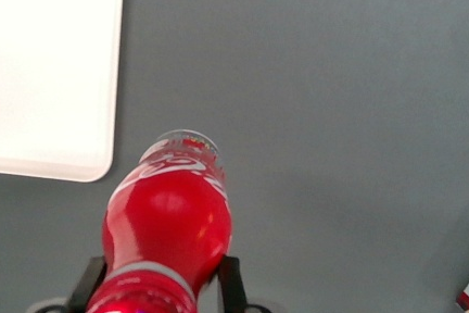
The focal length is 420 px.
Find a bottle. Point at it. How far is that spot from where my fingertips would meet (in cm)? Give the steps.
Where the fingertips would meet: pixel (157, 279), depth ≈ 15.5 cm
Bottle: pixel (168, 222), depth ≈ 15.1 cm
Forward = object depth − fingertip depth = 15.1 − 15.5 = -0.4 cm
Right of the fingertips ≈ 0.4 cm
Down from the fingertips ≈ -2.2 cm
Total distance = √(forward² + right² + down²) = √((-0.4)² + 0.4² + (-2.2)²) = 2.3 cm
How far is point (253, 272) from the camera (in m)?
0.534
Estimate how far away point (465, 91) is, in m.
0.486
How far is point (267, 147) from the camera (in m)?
0.506
